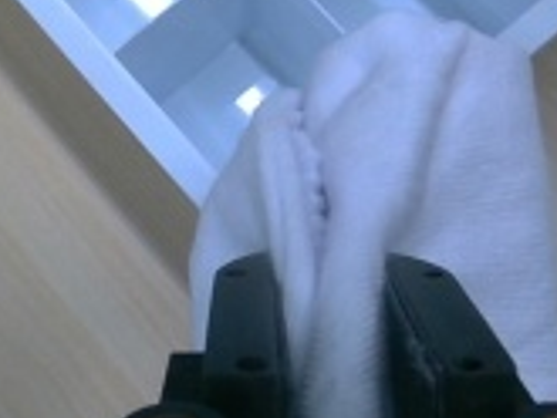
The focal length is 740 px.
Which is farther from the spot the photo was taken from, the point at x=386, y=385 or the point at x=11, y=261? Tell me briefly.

Probably the point at x=11, y=261.

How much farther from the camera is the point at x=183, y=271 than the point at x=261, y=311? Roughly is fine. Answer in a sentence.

It's 17 centimeters deeper.

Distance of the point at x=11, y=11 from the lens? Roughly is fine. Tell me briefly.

28 centimeters.

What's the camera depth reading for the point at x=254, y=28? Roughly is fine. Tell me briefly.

About 26 centimeters.

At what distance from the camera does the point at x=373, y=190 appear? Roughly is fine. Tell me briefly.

11 centimeters.

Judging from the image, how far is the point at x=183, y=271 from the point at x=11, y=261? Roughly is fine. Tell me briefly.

Somewhere around 6 centimeters.

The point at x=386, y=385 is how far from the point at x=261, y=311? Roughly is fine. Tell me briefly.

Approximately 2 centimeters.

